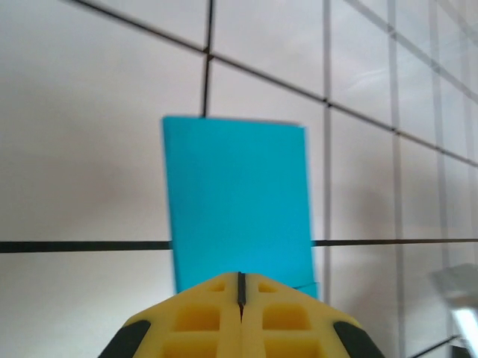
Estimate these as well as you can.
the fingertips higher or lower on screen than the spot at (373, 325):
higher
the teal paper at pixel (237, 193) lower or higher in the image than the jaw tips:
higher
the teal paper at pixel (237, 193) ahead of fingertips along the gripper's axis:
7.2 cm
